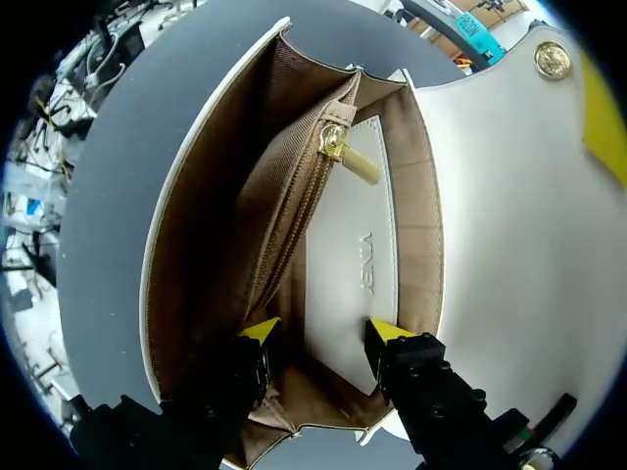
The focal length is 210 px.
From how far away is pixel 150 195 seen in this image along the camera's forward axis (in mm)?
127

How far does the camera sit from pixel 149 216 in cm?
12.7

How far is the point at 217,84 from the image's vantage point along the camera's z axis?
0.473ft

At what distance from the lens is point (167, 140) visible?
13.0 centimetres
